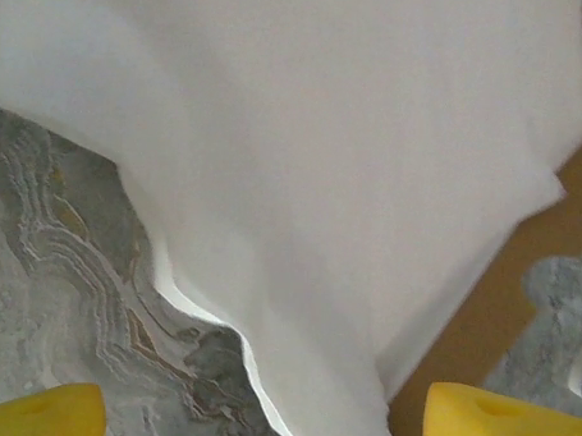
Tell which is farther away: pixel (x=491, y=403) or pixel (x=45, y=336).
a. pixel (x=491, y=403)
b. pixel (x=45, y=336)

b

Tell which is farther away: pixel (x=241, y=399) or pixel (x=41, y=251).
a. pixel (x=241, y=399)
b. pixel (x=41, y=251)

a

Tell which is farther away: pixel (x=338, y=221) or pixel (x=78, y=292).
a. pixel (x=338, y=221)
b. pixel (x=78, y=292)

a

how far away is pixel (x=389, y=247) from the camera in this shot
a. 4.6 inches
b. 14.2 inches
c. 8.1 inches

c

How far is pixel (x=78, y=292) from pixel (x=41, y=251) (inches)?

0.7 inches

